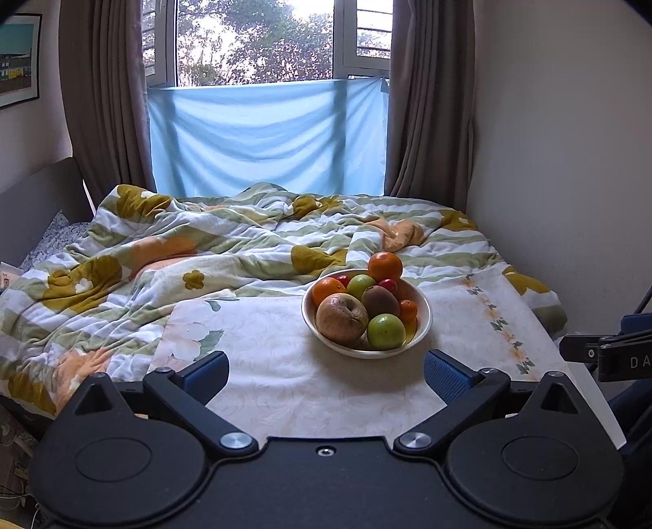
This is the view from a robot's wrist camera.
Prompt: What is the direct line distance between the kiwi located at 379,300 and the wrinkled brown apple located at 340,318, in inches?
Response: 3.0 inches

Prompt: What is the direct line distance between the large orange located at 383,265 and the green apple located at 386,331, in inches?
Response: 5.2 inches

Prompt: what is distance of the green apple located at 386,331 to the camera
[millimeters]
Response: 381 millimeters

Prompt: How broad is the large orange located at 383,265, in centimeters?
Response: 5.6 centimeters

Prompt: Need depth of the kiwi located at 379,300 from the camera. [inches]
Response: 16.8 inches

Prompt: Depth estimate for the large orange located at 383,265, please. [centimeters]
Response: 47.6 centimeters

